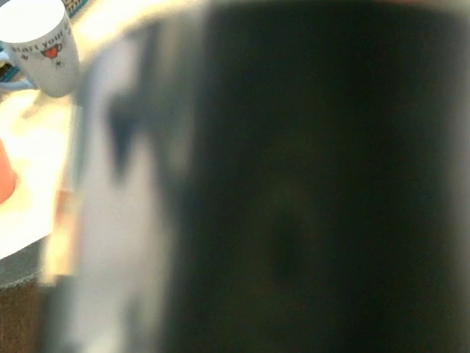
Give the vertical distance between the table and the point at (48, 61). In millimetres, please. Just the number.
56
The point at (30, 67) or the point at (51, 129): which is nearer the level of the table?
point at (51, 129)
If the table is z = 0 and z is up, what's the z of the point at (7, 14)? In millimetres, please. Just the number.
85
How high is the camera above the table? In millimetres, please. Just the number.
300
